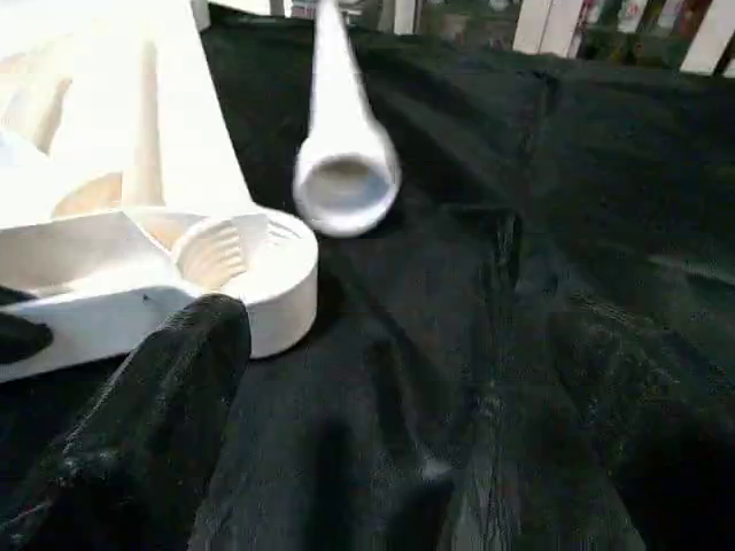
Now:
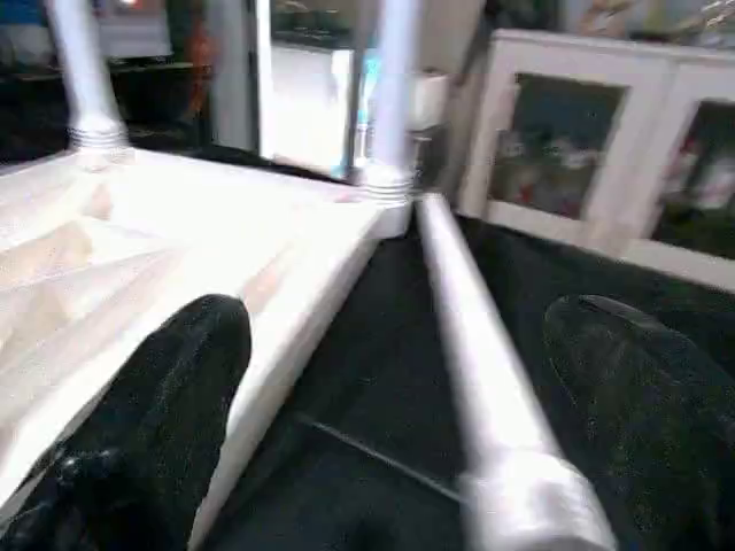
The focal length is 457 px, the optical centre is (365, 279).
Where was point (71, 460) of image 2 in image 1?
on the gripper
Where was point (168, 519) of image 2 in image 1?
on the gripper
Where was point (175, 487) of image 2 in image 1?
on the gripper
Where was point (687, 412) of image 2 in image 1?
on the gripper
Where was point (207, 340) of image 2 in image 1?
on the gripper
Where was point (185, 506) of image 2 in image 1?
on the gripper
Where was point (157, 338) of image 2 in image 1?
on the gripper
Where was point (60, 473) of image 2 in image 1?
on the gripper
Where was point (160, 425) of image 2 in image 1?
on the gripper
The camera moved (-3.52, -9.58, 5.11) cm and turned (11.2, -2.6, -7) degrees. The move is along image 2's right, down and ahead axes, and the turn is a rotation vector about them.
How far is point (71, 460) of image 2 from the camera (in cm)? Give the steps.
Match in image 1: it moves with the camera, so can't triangulate
Estimated depth ≈ 5.4 cm
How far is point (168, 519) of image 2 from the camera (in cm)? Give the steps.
Match in image 1: it moves with the camera, so can't triangulate
Estimated depth ≈ 6.5 cm
